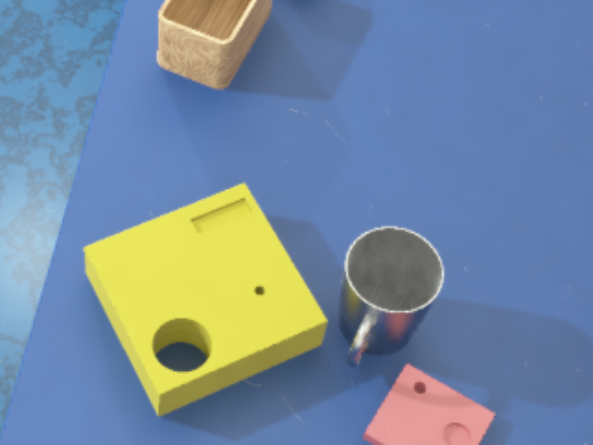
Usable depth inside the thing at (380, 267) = 9.3 cm
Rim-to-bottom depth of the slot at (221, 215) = 0.5 cm
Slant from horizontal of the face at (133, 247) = 0°
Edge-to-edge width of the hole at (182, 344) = 5.2 cm
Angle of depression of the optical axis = 59°
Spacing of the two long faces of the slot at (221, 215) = 1.7 cm
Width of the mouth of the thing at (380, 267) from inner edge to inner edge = 8.0 cm
